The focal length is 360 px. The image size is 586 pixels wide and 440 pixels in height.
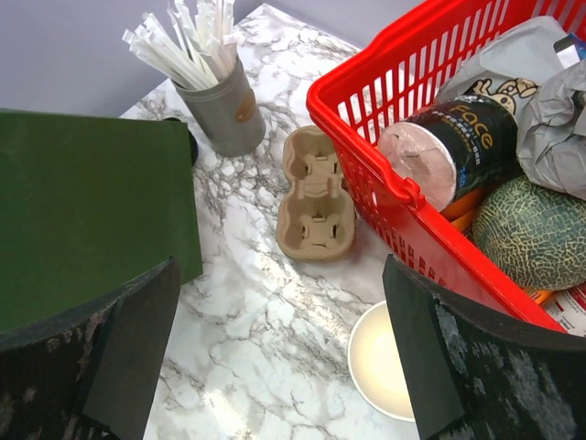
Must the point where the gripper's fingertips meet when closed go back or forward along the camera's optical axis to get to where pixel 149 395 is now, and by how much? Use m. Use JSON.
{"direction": "back", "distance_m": 0.030}

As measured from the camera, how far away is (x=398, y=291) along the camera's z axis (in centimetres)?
13.0

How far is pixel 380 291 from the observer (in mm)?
487

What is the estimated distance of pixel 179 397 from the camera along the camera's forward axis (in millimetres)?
476

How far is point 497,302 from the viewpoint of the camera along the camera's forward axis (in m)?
0.25

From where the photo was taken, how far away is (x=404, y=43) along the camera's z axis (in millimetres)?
360

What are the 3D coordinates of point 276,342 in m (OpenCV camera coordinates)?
(-0.026, 0.162, 0.484)

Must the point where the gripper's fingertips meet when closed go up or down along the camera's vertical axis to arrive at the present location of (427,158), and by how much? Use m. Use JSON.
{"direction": "up", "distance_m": 0.079}

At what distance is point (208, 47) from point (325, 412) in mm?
516

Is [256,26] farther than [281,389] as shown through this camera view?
Yes

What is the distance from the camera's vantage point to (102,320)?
0.09 meters

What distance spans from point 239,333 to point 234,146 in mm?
306

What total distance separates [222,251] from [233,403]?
0.705 ft

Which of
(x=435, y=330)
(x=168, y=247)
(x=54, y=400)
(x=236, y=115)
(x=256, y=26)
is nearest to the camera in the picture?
(x=54, y=400)

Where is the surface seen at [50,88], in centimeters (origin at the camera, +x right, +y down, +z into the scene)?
(-44.7, -24.4, 65.0)

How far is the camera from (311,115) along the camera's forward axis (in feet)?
1.11

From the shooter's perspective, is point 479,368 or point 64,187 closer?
point 479,368

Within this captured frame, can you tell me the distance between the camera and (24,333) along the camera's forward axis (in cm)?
7.9

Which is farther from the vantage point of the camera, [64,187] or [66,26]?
[66,26]

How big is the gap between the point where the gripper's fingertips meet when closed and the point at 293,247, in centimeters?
33.8

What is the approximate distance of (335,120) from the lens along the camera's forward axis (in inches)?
12.52

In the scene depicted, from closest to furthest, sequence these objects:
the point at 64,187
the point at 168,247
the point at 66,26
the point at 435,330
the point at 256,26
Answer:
the point at 435,330
the point at 64,187
the point at 168,247
the point at 66,26
the point at 256,26

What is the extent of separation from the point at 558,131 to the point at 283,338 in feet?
1.25

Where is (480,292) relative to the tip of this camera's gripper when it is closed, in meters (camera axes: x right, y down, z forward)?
(0.158, 0.039, 0.144)

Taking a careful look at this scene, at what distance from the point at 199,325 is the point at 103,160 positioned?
267 mm

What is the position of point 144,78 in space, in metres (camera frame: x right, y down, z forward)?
(-0.320, -0.303, 0.754)

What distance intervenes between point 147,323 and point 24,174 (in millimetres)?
261
